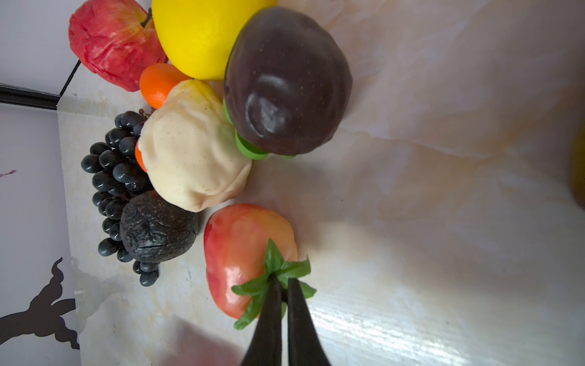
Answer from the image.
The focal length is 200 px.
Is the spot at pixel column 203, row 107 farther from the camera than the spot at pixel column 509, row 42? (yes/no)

yes

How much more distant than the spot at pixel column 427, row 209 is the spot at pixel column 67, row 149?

392 mm

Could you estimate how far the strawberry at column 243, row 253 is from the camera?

107 mm

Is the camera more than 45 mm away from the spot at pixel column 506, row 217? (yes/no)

yes

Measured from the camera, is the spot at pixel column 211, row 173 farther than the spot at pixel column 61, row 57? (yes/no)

no

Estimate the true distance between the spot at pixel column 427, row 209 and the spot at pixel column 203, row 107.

126 mm

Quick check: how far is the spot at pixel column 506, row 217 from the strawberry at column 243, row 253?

114 mm

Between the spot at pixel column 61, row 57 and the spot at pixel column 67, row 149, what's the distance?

190 mm

